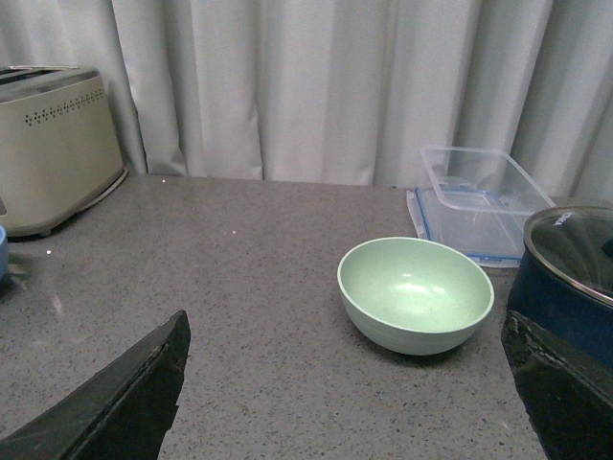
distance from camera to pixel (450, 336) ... 294 mm
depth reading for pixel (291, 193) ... 640 mm
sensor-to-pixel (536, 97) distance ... 596 mm
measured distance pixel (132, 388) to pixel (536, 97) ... 701 mm
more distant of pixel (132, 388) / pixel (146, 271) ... pixel (146, 271)
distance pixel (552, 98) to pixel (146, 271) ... 640 mm
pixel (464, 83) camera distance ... 580 mm
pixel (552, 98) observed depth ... 586 mm
